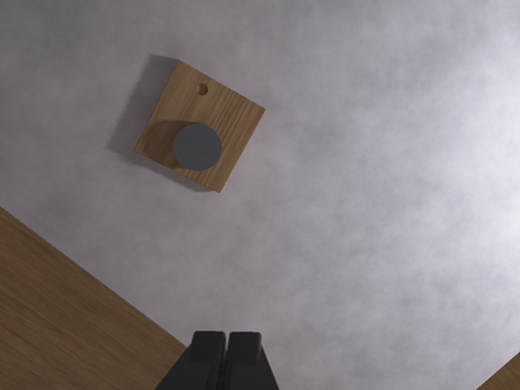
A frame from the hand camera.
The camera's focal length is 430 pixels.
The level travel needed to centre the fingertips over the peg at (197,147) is 0.008 metres.
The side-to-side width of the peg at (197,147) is 0.047 metres.
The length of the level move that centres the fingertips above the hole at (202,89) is 0.048 metres.
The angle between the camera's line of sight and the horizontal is 72°.
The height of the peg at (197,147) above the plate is 0.012 metres.
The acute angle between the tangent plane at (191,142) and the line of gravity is 90°.
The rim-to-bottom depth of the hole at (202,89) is 0.003 metres.
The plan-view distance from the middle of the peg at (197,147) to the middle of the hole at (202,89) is 0.056 metres.
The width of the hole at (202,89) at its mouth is 0.012 metres.
